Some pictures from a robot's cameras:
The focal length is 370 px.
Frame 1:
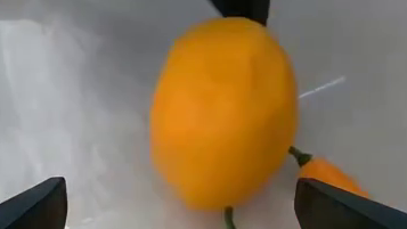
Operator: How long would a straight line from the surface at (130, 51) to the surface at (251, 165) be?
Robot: 110 mm.
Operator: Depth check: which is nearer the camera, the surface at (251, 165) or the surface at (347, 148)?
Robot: The surface at (251, 165).
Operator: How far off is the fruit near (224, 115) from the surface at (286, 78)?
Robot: 30 mm.
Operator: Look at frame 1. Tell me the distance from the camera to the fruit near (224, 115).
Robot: 119 mm.
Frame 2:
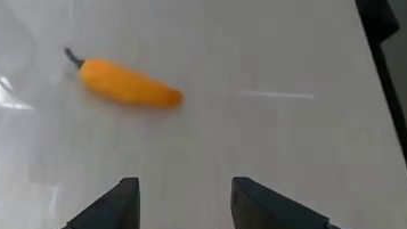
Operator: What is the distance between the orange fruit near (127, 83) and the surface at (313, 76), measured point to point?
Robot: 123 mm.
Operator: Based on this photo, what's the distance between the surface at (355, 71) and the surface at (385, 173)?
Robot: 71 mm.
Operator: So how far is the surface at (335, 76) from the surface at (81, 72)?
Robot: 162 mm.
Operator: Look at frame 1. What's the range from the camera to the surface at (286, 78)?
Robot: 135 mm.
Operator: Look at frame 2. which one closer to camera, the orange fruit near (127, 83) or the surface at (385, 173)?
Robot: The orange fruit near (127, 83).
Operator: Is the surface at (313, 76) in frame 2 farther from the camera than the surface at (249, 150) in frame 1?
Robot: Yes.
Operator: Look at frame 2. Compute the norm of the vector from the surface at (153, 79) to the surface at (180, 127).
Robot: 32 mm.
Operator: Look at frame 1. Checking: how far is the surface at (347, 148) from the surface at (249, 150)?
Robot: 65 mm.
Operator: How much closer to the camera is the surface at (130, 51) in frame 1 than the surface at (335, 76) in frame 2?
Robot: 49 mm.
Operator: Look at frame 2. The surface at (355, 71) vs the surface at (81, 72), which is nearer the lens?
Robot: The surface at (81, 72).
